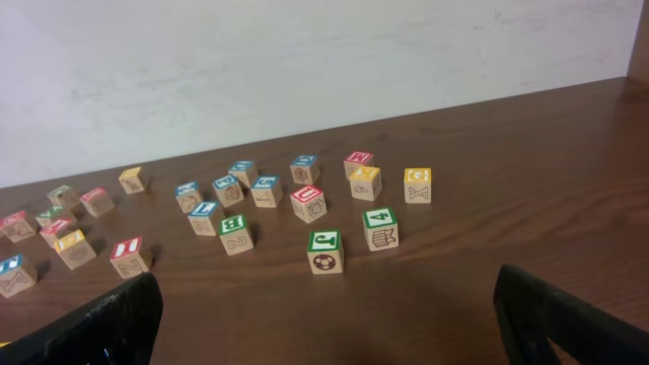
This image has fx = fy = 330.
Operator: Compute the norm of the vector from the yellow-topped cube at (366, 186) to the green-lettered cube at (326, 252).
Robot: Approximately 12.1 cm.
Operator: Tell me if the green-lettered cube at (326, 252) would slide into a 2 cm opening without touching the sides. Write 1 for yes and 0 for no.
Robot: 0
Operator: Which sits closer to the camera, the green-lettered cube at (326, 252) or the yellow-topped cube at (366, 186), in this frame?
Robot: The green-lettered cube.
